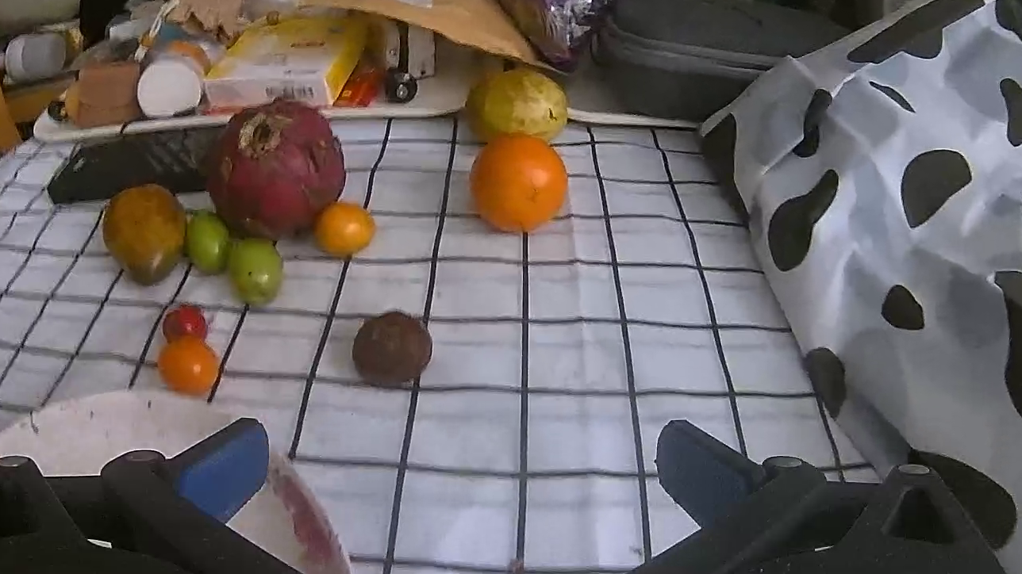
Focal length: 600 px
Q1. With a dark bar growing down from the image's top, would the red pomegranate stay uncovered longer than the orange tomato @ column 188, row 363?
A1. no

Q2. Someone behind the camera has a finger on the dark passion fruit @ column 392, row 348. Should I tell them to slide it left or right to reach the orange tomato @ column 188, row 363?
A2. left

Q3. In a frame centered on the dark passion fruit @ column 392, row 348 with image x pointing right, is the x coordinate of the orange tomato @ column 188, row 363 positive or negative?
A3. negative

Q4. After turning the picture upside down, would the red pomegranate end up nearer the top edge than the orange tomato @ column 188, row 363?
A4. no

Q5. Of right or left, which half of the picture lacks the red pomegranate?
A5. right

